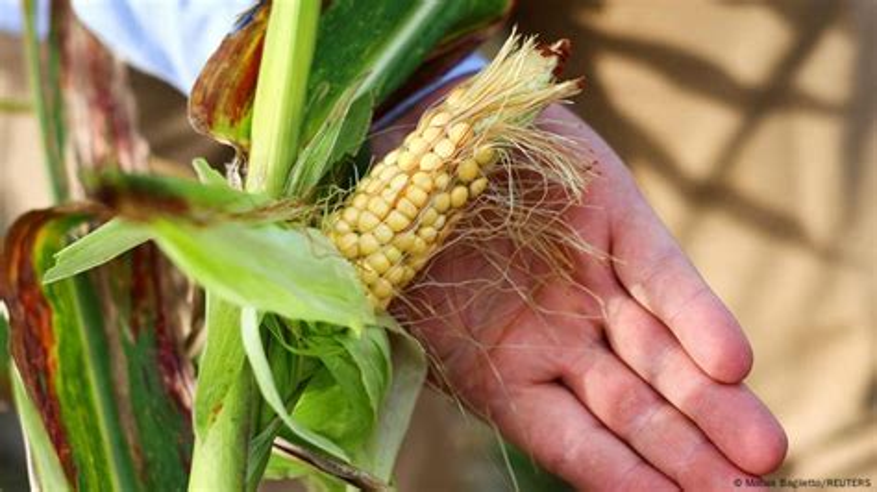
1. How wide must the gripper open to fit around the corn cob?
35 mm
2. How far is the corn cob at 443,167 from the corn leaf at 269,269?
116 mm
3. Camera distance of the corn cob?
800 mm
